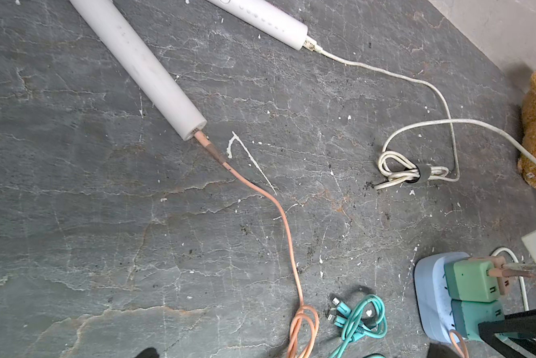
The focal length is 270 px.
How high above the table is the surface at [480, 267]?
7.4 cm
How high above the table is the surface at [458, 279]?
5.0 cm
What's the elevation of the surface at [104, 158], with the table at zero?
0.0 cm
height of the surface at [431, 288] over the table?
2.7 cm
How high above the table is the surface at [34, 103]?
0.0 cm
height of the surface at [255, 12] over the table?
1.9 cm
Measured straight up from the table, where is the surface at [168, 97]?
2.0 cm
